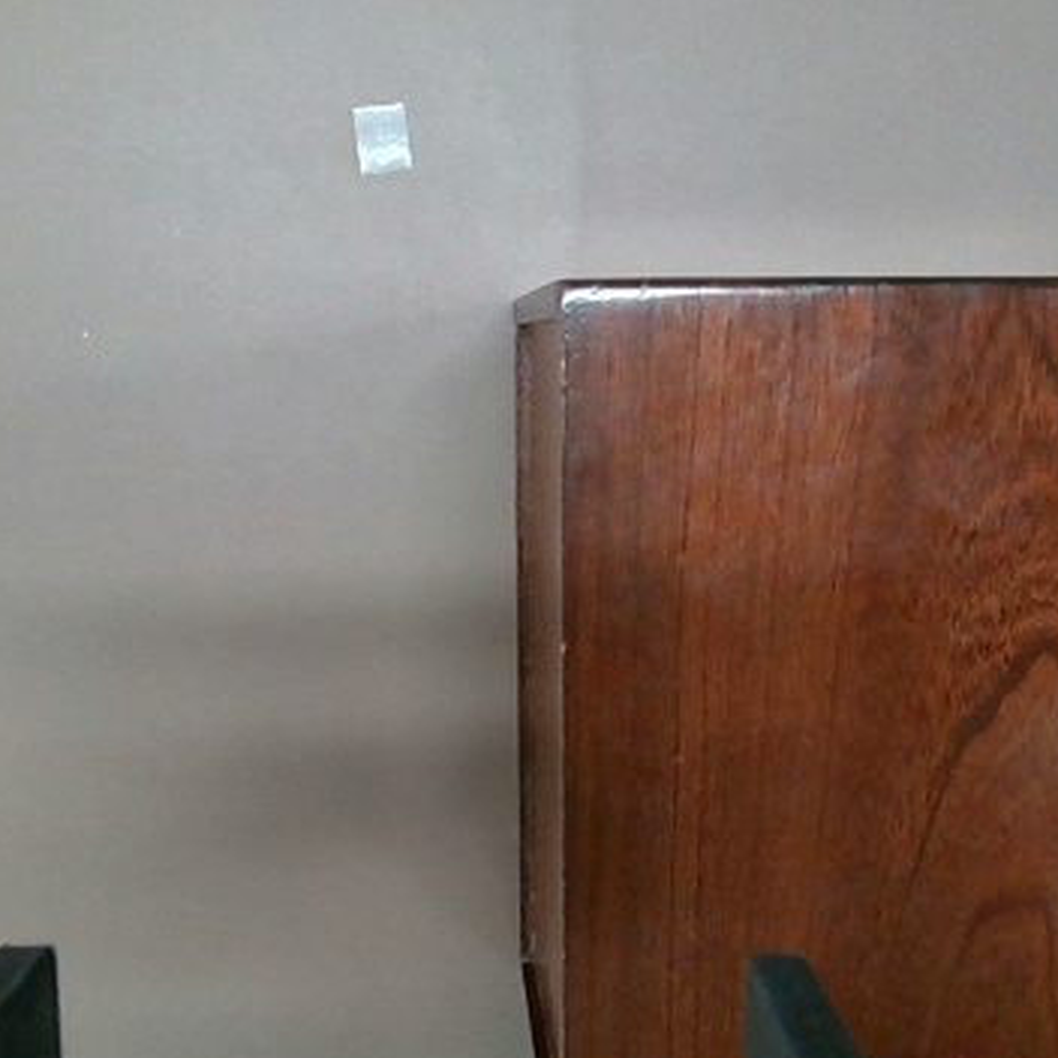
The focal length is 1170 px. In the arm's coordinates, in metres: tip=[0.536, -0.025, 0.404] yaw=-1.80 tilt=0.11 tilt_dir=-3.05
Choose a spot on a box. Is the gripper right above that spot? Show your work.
Box: pixel (951, 710)
Spot straight below the gripper: (427, 508)
Offset right in the image ≈ 0.169 m
Offset up in the image ≈ -0.037 m
Image right, in the arm's axes = (cos(yaw), sin(yaw)) = (cos(-1.80), sin(-1.80)) = (-0.227, -0.974)
Image up, in the arm's axes = (-sin(yaw), cos(yaw)) = (0.974, -0.227)
Move = offset right × image right + offset up × image up = 0.169 × (-0.227, -0.974) + (-0.037) × (0.974, -0.227) = (-0.074, -0.156) m
Goal = tip + move = (0.536, -0.025) + (-0.074, -0.156) = (0.462, -0.181) m
Distance to move = √((-0.074)² + (-0.156)²) = 0.173 m
Lined up (within 0.02 m)? 0.173 ≥ 0.02, so no
